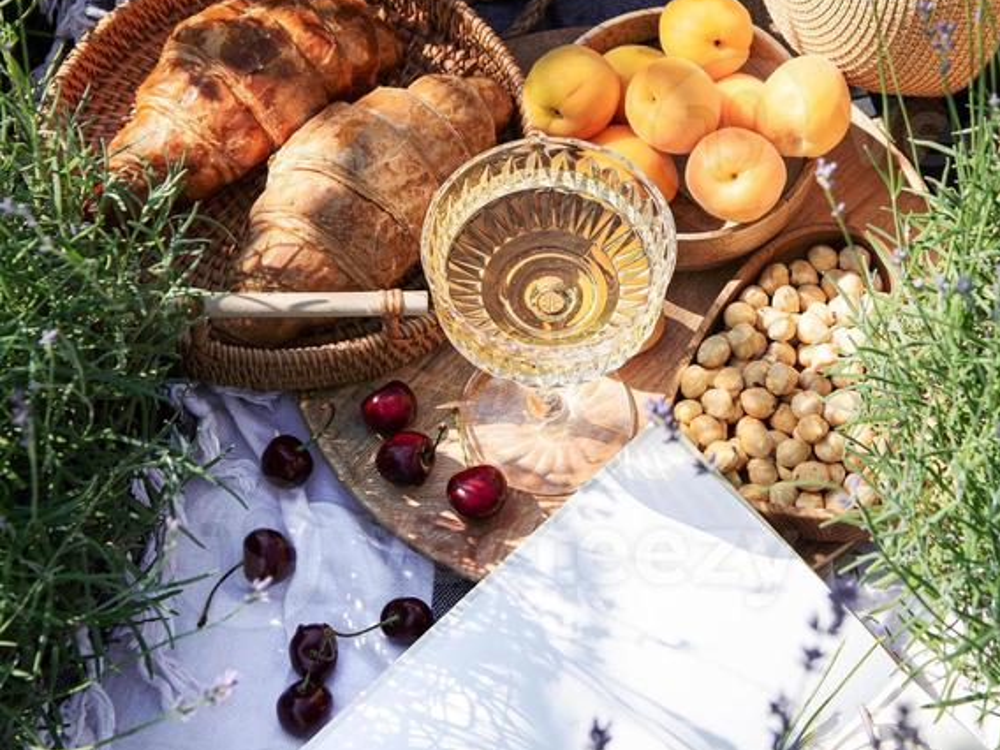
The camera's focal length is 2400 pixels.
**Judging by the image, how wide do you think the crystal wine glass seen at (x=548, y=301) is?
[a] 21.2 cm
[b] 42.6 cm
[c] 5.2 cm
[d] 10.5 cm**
d

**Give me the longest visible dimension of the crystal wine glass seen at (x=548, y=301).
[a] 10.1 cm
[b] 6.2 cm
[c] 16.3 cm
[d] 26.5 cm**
c

